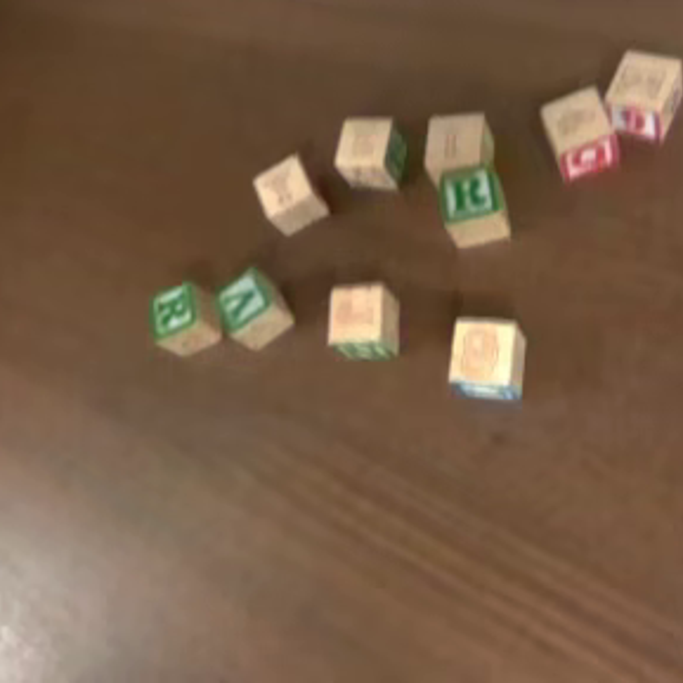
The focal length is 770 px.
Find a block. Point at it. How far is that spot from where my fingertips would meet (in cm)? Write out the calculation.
Where the fingertips would meet: pixel (325, 536), depth ≈ 9.5 cm
Block: pixel (488, 360), depth ≈ 36.3 cm
Forward = object depth − fingertip depth = 36.3 − 9.5 = 26.8 cm
Right of the fingertips ≈ 7.6 cm
Down from the fingertips ≈ 1.5 cm
Total distance = √(forward² + right² + down²) = √(26.8² + 7.6² + 1.5²) = 27.9 cm
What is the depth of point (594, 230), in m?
0.400
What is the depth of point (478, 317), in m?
0.406
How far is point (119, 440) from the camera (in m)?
0.464
